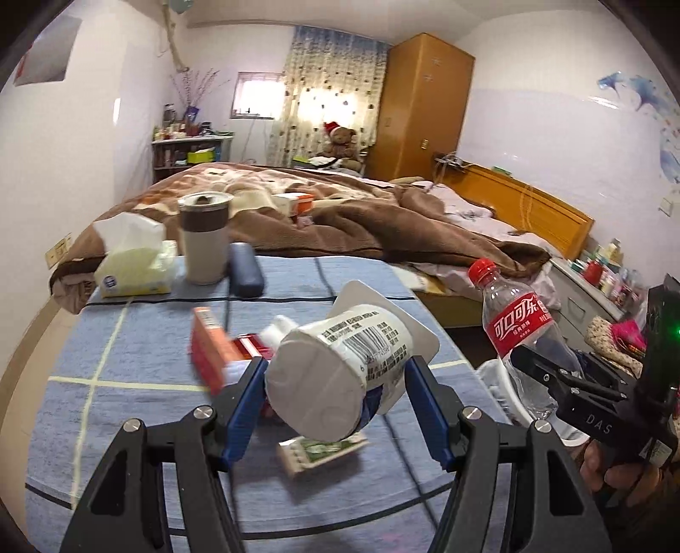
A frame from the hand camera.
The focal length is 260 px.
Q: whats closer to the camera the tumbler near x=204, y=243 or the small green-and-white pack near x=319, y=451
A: The small green-and-white pack.
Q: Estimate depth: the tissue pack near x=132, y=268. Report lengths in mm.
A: 303 mm.
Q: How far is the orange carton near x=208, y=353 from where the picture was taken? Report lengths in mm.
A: 229 mm.
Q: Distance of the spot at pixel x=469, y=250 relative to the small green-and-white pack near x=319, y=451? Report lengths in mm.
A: 804 mm.
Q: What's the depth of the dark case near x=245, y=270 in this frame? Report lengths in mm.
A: 398 mm.
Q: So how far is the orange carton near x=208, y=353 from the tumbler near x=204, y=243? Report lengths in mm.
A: 191 mm.
